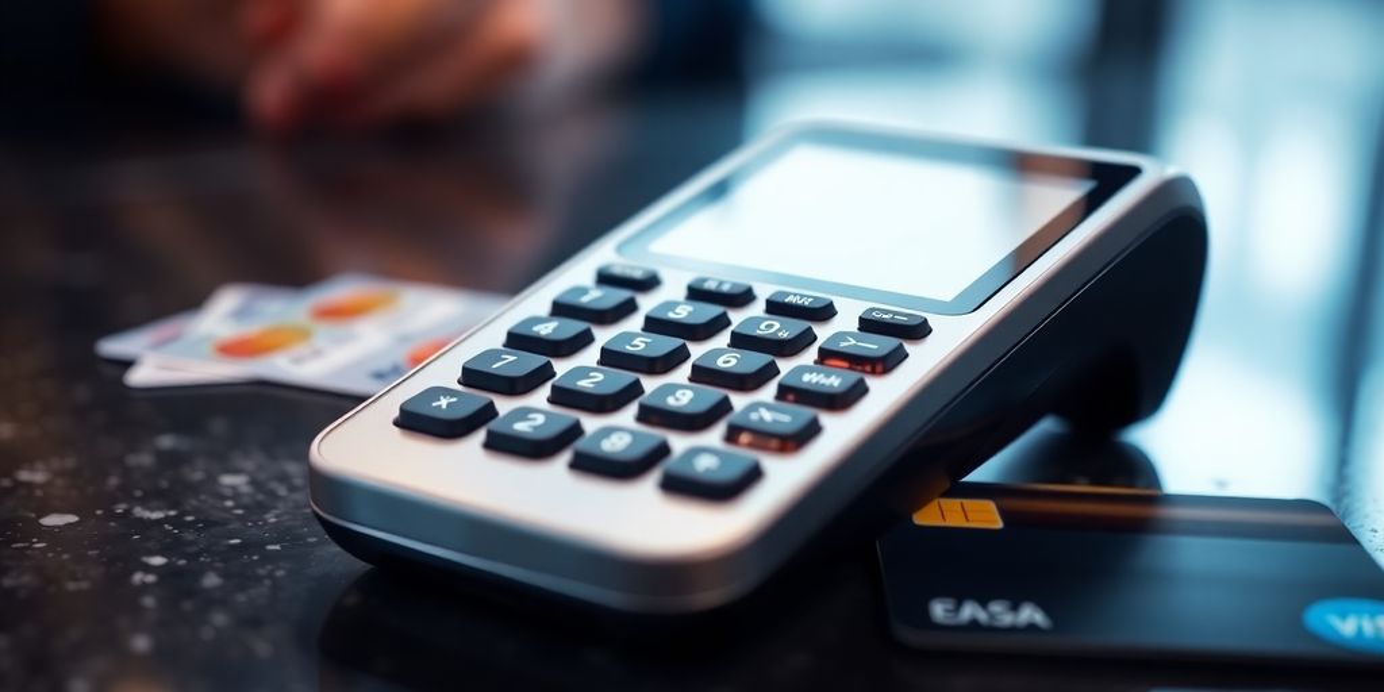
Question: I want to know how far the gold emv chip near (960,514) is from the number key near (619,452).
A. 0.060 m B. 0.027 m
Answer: A

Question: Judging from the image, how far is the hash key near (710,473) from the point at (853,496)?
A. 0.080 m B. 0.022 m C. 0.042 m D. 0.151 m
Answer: B

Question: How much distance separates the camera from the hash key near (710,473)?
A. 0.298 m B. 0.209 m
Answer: A

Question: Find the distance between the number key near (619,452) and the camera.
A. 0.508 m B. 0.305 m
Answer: B

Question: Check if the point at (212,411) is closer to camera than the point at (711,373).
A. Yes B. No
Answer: B

